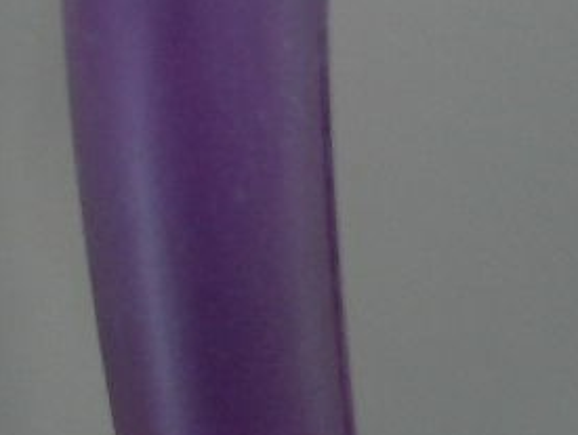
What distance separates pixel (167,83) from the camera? 0.116 meters
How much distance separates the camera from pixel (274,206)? 0.121 meters
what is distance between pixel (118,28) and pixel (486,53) 0.217 meters
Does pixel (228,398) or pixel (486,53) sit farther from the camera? pixel (486,53)
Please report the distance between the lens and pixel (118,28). 0.117 meters
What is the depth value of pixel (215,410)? 0.125 meters
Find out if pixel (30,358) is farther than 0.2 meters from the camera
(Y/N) Y
